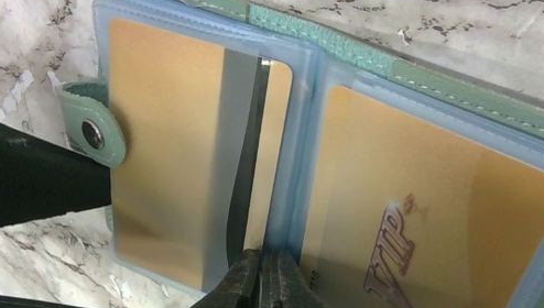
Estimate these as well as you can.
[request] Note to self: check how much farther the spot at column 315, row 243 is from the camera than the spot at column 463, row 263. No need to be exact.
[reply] 1 inch
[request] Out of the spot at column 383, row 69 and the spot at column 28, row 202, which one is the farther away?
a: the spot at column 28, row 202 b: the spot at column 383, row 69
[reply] a
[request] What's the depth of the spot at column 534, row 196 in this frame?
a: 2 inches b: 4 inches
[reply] b
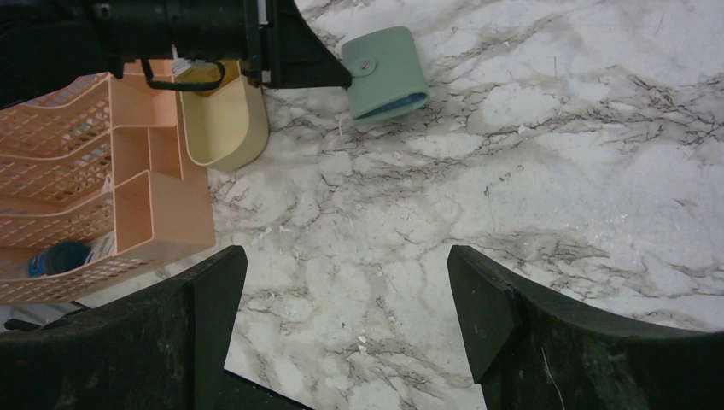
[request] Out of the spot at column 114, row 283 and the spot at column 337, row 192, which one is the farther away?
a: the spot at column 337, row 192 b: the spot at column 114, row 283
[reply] b
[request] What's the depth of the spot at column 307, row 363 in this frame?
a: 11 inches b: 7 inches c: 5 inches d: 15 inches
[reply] d
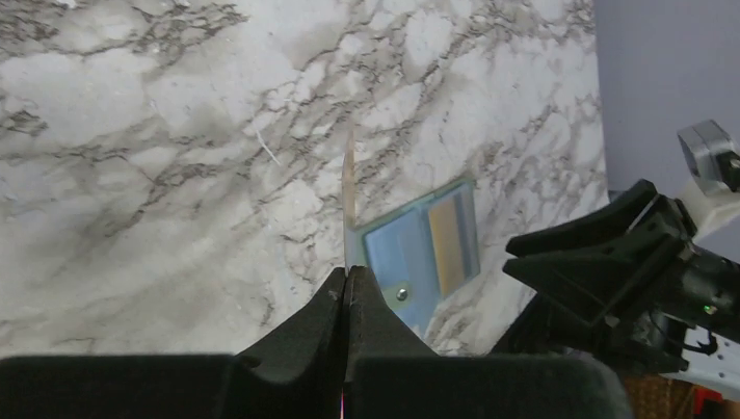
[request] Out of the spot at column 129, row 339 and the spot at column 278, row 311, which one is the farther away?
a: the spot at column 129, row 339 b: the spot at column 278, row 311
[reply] b
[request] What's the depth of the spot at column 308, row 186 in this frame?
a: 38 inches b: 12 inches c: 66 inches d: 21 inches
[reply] b
